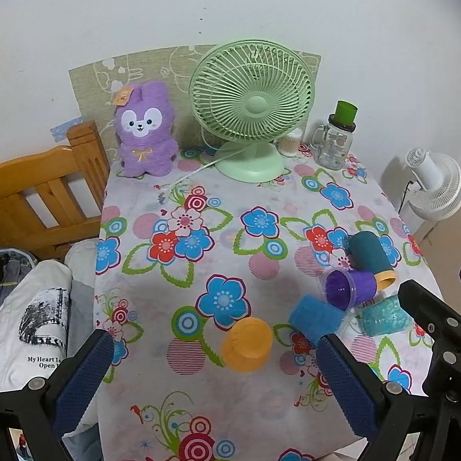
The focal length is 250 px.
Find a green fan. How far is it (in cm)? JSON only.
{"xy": [251, 106], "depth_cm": 34.1}
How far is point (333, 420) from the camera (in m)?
0.284
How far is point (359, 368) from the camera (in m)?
0.076
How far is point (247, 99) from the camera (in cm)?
33.1
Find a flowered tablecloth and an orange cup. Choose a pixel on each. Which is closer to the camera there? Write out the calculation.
Flowered tablecloth: pixel (195, 270), depth ≈ 42.4 cm
Orange cup: pixel (247, 345), depth ≈ 28.0 cm
Comparison: 28.0 < 42.4
Closer to the camera: orange cup
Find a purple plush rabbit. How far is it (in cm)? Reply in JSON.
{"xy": [145, 132], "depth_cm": 46.6}
